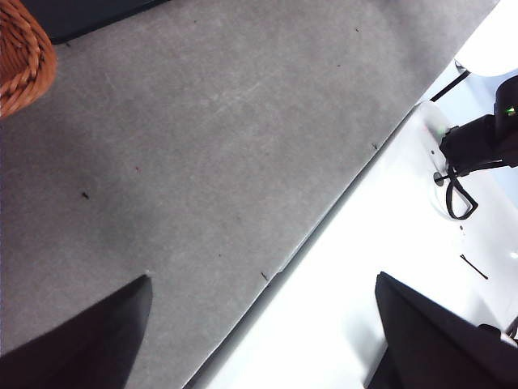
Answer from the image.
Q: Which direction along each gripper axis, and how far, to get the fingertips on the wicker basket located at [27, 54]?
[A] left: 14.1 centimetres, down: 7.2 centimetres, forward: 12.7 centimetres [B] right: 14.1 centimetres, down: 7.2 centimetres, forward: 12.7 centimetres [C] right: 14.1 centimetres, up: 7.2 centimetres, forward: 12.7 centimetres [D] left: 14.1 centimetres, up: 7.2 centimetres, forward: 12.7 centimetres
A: [D] left: 14.1 centimetres, up: 7.2 centimetres, forward: 12.7 centimetres
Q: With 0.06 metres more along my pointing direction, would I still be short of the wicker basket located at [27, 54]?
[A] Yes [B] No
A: [A] Yes
